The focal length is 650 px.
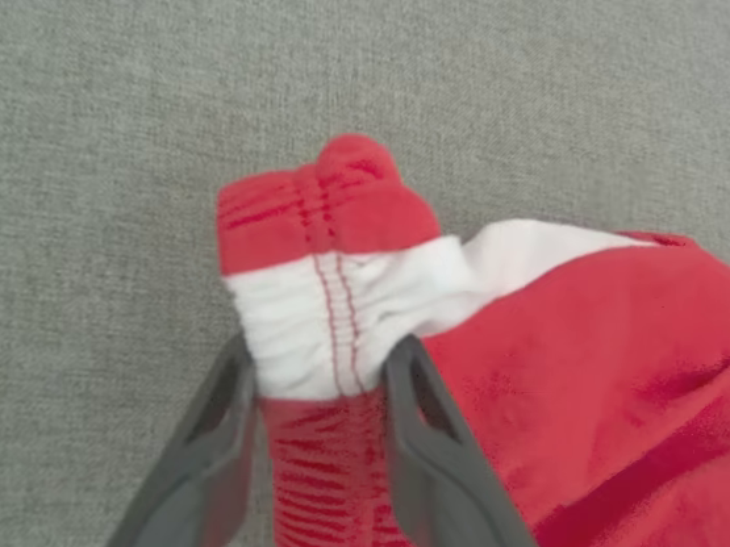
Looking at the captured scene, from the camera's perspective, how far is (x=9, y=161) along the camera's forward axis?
11.7 centimetres

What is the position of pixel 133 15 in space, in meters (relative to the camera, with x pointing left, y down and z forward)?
(0.049, -0.055, 0.133)

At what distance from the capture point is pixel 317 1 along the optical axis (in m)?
0.156

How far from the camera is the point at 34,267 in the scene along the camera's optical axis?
0.117m

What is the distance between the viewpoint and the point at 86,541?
0.116 m

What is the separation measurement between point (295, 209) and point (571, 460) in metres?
0.084

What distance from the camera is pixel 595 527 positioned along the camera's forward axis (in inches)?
5.54

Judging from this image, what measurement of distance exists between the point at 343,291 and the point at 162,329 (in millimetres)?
53

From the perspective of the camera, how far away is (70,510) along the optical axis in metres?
0.116

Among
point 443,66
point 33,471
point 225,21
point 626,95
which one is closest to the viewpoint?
point 33,471

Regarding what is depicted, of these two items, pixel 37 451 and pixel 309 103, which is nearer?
pixel 37 451

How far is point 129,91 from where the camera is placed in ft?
0.427

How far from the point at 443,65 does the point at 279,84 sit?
0.158 ft

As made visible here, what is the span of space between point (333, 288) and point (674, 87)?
176 mm

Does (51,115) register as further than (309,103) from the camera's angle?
No

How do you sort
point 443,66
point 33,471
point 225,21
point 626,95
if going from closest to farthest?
point 33,471, point 225,21, point 443,66, point 626,95

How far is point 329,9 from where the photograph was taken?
157mm

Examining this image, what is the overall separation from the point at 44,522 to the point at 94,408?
0.88 inches

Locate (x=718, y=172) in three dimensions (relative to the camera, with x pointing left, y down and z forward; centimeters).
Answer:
(-11.6, -3.3, 22.1)

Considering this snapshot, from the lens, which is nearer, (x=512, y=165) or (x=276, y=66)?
(x=276, y=66)

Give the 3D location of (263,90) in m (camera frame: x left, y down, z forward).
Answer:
(0.023, -0.042, 0.145)

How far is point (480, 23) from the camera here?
0.180 m
